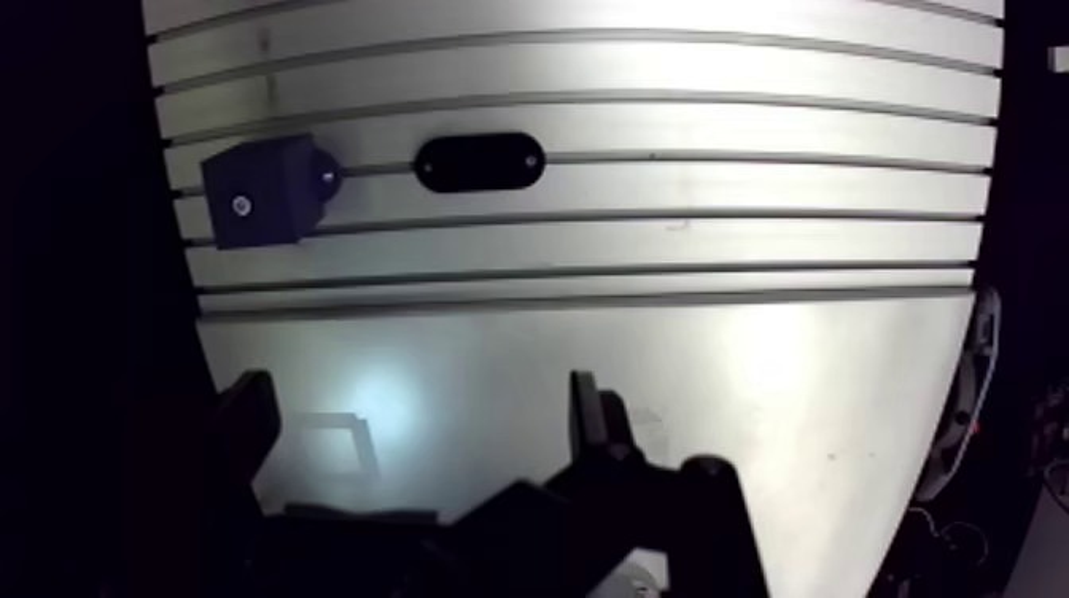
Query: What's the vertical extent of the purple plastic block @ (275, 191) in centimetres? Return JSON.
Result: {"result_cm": 7.4}
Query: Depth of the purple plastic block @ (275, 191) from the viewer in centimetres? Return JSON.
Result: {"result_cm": 42.6}
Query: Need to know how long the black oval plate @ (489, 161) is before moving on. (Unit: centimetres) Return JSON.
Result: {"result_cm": 10.5}
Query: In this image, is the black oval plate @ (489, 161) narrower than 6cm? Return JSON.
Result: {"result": true}
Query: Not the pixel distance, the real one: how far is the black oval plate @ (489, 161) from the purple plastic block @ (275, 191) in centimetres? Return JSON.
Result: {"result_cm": 16.8}
